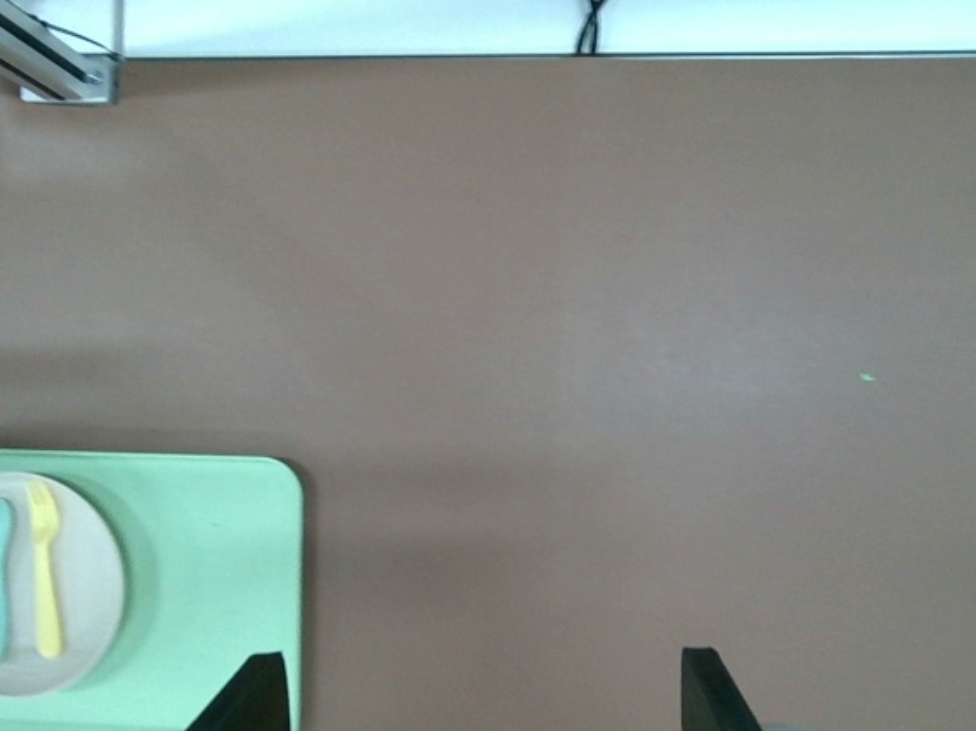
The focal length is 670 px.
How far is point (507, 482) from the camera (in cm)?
57.3
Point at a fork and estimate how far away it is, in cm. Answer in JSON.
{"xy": [42, 503], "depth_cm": 58.2}
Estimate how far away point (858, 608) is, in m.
0.554
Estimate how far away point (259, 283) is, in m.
0.585
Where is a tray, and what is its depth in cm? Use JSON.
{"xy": [207, 527], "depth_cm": 58.9}
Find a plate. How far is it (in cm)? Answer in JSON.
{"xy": [87, 570], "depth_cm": 59.0}
